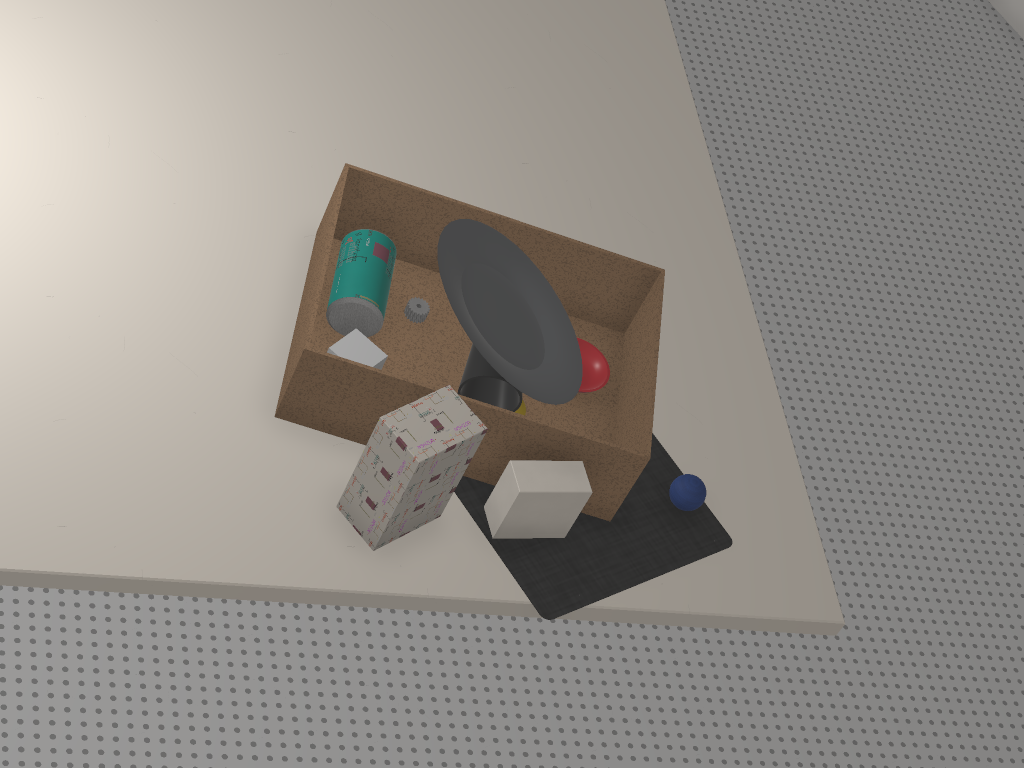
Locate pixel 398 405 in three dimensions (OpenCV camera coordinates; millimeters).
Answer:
(-124, 23, 2568)

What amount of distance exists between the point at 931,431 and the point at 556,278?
55.29 inches

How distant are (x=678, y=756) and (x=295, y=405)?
42.68 inches

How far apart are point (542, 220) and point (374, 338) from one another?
34.1 cm

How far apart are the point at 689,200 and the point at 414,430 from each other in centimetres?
77.4

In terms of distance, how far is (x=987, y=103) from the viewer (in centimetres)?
470.3

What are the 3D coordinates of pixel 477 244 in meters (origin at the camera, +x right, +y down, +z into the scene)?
(-0.039, -0.160, 2.692)

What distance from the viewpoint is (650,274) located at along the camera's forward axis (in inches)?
110.07

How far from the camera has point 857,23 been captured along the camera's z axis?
4.723 m

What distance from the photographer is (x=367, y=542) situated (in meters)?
2.533

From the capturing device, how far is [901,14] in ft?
15.738

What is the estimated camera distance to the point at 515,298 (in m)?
2.711

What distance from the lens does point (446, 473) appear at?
2.499m

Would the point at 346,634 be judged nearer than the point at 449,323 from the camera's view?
No

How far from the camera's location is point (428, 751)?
326.5 cm

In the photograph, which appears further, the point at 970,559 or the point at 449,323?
the point at 970,559

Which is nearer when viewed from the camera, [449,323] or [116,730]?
[449,323]
